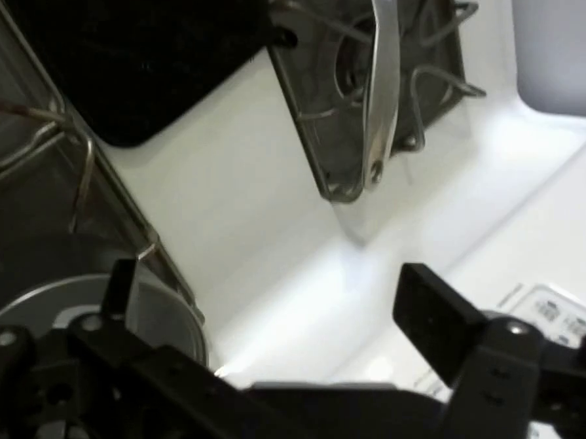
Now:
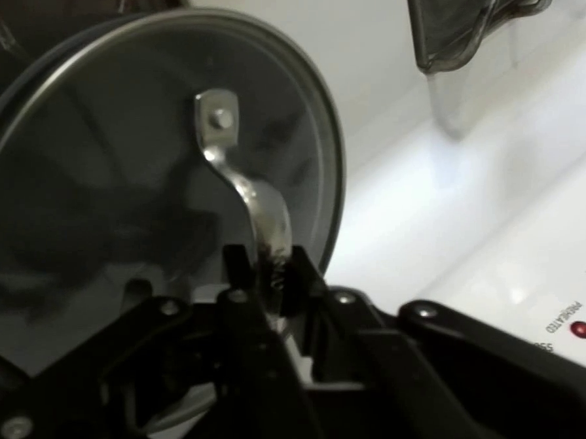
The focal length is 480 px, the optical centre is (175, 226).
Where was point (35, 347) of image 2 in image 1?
out of view
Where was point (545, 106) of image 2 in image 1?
[435, 216]
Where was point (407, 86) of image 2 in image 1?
[314, 211]
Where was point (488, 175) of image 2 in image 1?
[385, 278]
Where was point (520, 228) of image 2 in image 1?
[380, 344]
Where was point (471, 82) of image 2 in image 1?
[372, 201]
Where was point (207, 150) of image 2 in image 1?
hidden
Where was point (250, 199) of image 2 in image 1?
hidden
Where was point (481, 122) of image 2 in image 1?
[383, 231]
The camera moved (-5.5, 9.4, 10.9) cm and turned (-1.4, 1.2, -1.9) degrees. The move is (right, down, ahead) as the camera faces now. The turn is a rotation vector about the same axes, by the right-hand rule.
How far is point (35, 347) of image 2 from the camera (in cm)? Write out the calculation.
Same point in image 1: out of view, so can't triangulate
Estimated depth: about 19.8 cm
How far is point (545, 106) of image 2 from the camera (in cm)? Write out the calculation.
Same point in image 1: (435, 216)
Lens distortion: small
With the camera's turn undone = (435, 216) rotated by (1.4, -1.2, 1.9) degrees = (423, 213)
Parallax in x = 423 - 545 = -122 px
Pixels from centre = 423 - 175 = 248 px
Depth = (focal length * move right - pixels from centre * move ahead) / parallax = (480 * (-5.5) - 248 * 10.9) / (-122) = (-2640 - 2703.2) / (-122) = -5343.2 / (-122) = 43.8 cm
